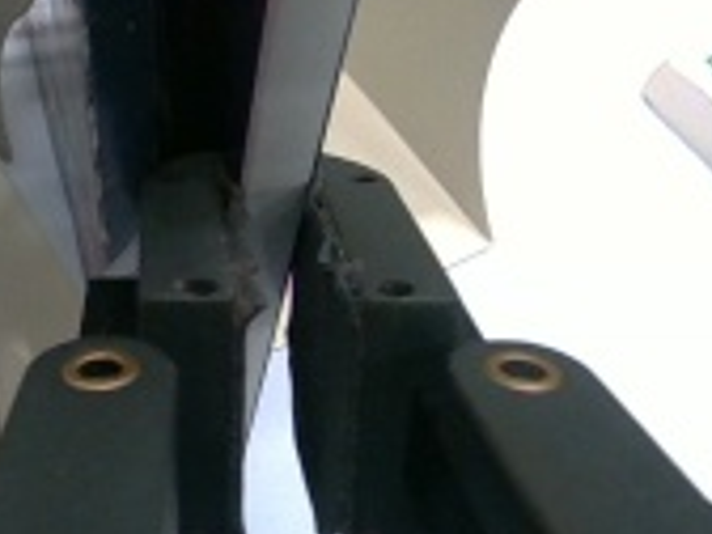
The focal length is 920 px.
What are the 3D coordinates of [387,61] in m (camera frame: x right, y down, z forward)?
(0.009, -0.064, 0.292)

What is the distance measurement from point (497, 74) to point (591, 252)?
0.248 ft

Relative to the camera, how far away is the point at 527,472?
0.068m

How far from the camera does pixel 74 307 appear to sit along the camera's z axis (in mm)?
240

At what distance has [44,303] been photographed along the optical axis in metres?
0.239

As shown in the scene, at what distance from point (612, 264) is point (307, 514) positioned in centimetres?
12.5

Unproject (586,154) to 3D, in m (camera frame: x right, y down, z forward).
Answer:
(0.073, -0.037, 0.316)

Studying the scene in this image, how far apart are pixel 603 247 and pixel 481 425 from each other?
0.230 m

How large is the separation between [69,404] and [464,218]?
0.225 metres

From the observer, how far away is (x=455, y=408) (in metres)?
0.078

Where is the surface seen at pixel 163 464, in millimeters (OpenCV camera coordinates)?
(-14, 14, 66)

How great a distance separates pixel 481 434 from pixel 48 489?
0.033 metres

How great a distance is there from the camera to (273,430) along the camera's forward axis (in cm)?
23.8

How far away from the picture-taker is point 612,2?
366mm

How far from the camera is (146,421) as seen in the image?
70 mm

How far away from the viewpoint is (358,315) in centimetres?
8.5

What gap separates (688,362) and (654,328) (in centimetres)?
1.3

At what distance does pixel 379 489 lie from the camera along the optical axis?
0.090m
